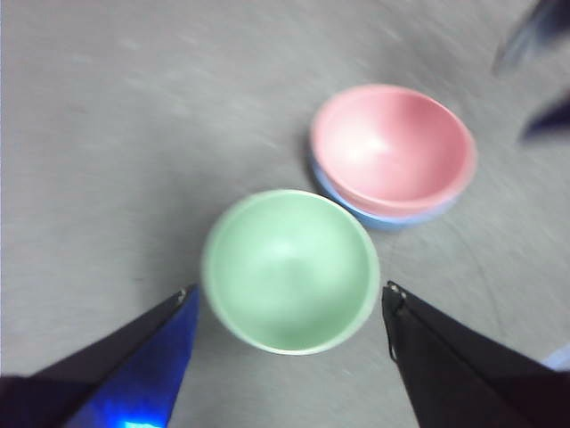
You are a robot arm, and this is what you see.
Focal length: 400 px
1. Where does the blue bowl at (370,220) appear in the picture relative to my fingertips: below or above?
above
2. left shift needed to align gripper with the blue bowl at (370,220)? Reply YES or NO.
NO
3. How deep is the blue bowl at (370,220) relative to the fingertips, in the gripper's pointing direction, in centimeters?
25.0
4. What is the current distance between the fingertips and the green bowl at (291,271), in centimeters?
29.5
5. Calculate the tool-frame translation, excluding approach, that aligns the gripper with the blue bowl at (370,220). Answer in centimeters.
right by 7.7, down by 7.1
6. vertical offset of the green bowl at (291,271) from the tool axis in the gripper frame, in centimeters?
down by 13.4
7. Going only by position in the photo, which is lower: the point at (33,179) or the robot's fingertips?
the robot's fingertips
